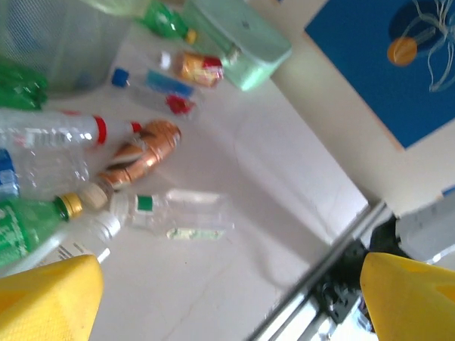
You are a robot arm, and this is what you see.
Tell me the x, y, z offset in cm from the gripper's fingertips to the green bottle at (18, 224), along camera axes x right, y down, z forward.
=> (-19.8, 2.6, 18.4)
